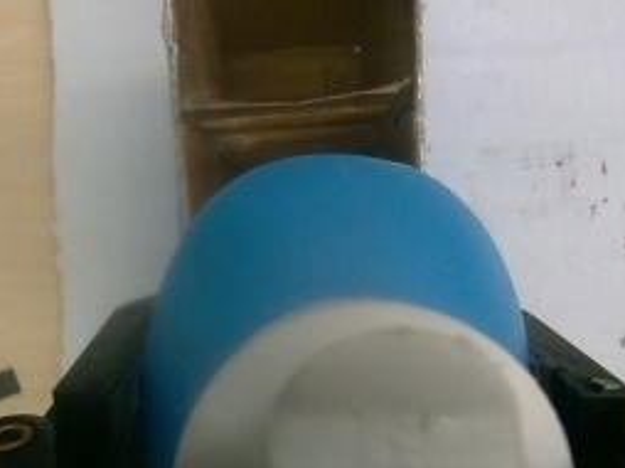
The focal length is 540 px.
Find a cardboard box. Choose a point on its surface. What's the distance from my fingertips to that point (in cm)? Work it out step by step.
Where the fingertips would meet: at (309, 331), depth ~ 11.4 cm
Cardboard box: at (294, 70), depth ~ 38.6 cm
Ahead = object depth - fingertip depth = 38.6 - 11.4 = 27.2 cm
Right of the fingertips ~ 1.2 cm
Down from the fingertips ~ -17.1 cm
Straight-line distance = sqrt(ahead**2 + right**2 + down**2) = sqrt(27.2**2 + 1.2**2 + (-17.1)**2) = 32.2 cm
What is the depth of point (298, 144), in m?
0.30
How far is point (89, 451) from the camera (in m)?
0.07
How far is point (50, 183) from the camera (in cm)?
41.6
